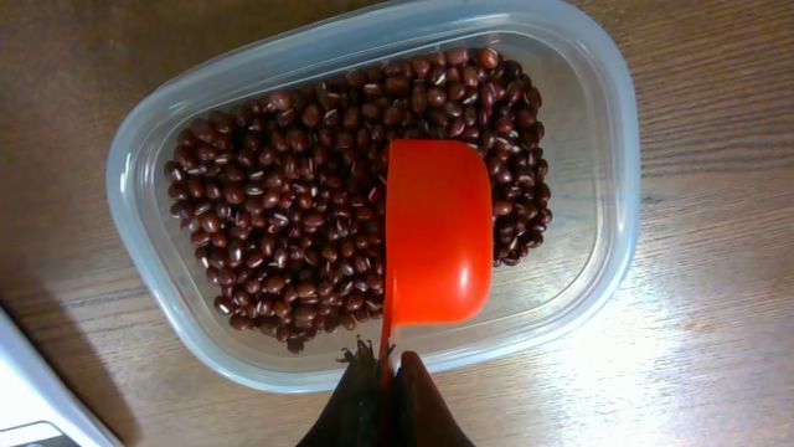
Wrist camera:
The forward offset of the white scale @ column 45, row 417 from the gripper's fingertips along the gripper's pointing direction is 3.5 inches.
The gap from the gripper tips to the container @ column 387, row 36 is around 3.4 inches.
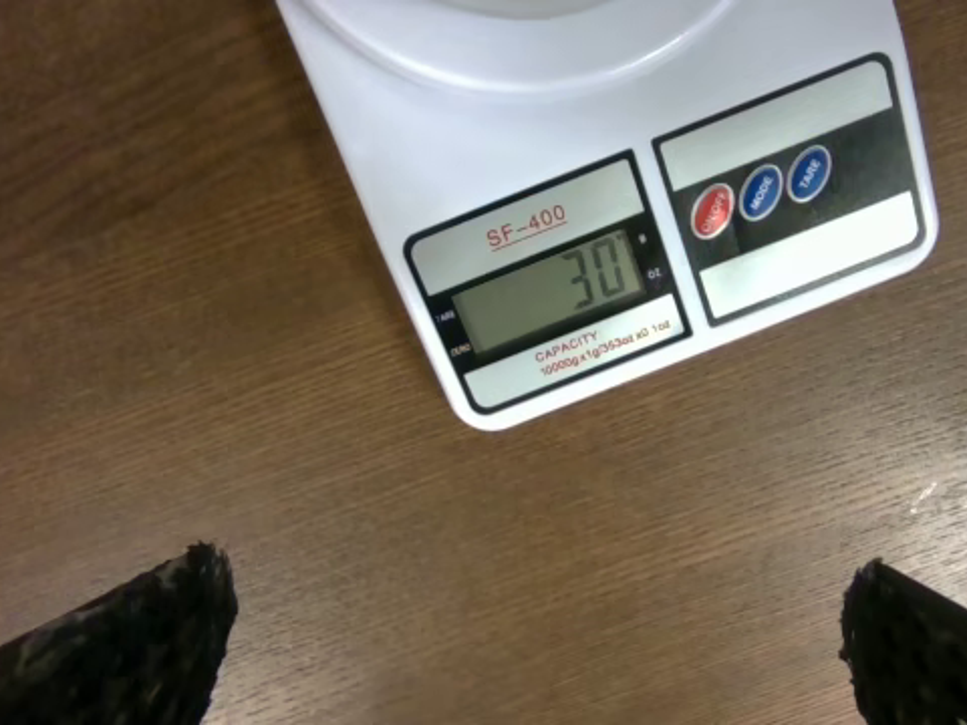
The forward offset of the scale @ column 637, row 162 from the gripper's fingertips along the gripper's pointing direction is 4.5 inches.
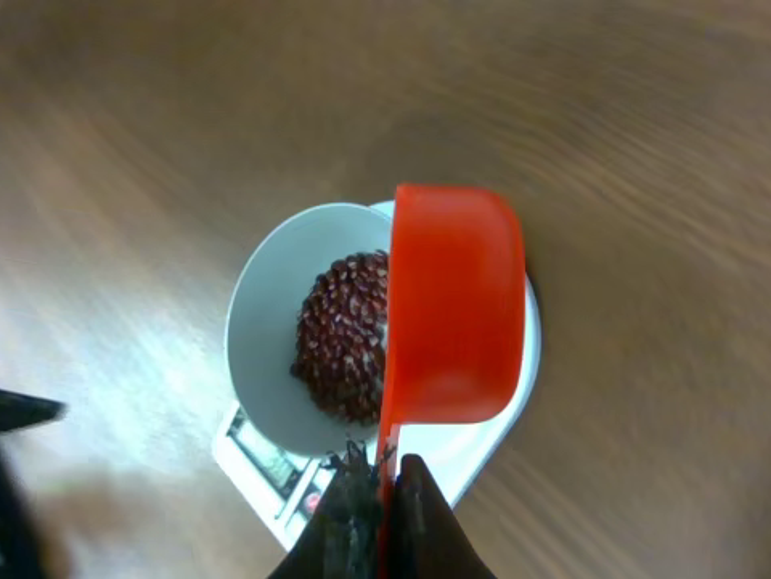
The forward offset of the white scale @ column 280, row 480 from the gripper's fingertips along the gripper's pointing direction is 6.7 inches.
